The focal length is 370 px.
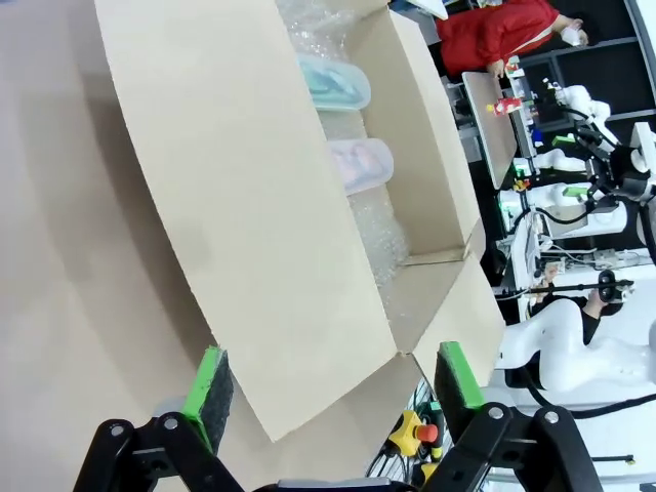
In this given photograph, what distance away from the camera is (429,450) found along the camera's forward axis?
0.86 m

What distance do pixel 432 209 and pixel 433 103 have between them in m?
0.15

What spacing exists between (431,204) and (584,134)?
0.33m

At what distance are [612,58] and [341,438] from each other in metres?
4.84

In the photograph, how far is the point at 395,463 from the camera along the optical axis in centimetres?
76.1

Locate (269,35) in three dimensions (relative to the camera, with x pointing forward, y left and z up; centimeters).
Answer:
(23.6, 4.2, 15.6)

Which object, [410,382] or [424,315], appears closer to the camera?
[424,315]

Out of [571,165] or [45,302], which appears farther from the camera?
[571,165]

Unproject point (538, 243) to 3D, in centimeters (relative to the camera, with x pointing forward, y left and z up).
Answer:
(279.2, -177.7, 6.9)

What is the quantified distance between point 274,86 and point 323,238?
11.3cm

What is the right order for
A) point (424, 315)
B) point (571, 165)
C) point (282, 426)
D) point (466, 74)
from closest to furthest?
point (282, 426) → point (424, 315) → point (466, 74) → point (571, 165)

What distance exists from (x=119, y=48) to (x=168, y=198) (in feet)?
0.33

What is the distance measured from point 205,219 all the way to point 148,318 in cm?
9.3

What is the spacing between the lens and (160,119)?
197 mm

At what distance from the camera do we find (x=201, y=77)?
210 millimetres

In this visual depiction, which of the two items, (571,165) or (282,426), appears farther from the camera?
(571,165)

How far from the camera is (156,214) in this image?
0.26 metres

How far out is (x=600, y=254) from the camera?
14.535 ft

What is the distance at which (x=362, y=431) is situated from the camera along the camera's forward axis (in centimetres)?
43.0

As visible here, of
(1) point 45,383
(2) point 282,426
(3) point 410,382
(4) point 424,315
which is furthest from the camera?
(3) point 410,382

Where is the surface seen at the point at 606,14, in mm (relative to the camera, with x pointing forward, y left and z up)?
(2513, -2945, 2502)

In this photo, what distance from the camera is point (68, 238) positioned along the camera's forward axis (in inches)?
8.02

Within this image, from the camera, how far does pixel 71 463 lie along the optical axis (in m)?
0.18
